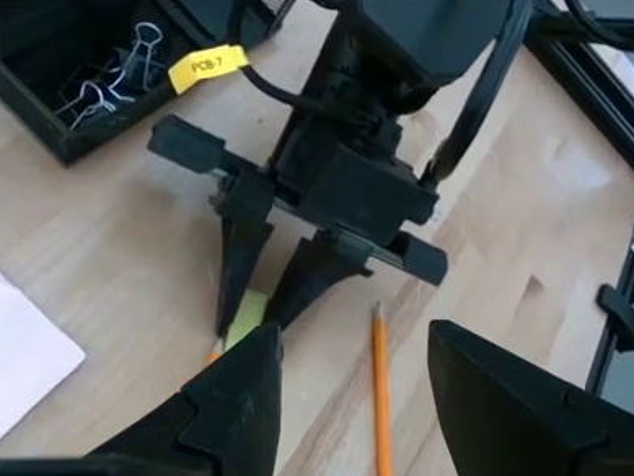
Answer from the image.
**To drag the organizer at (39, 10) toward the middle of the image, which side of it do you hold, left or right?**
right

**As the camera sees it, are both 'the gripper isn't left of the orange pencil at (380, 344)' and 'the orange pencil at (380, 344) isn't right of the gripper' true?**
no

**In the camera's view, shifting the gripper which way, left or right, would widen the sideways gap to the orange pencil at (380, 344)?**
left

